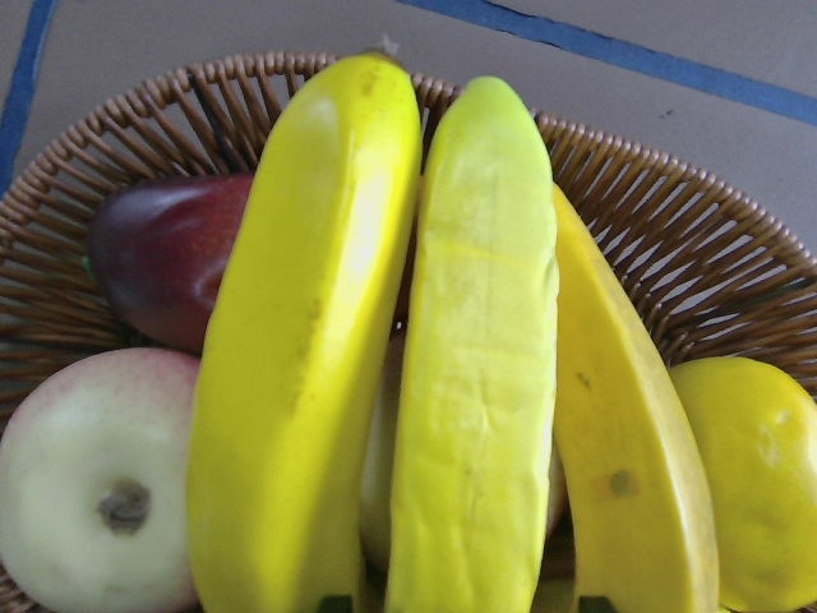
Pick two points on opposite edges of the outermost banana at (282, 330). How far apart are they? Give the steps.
Physical size ≈ 4.1 cm
Opposite edges: (211, 321), (384, 344)
Apparent size = √((384 − 211)² + (344 − 321)²) = 175 px
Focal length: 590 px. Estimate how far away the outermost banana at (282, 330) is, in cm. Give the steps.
Depth = focal length × physical size ÷ apparent size = 590 × 4.1 ÷ 175 = 13.8 cm
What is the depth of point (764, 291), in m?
0.202
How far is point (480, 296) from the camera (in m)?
0.127
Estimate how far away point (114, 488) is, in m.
0.154
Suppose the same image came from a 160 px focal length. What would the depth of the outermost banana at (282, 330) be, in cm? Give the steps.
Depth = focal length × physical size ÷ apparent size = 160 × 4.1 ÷ 175 = 3.7 cm
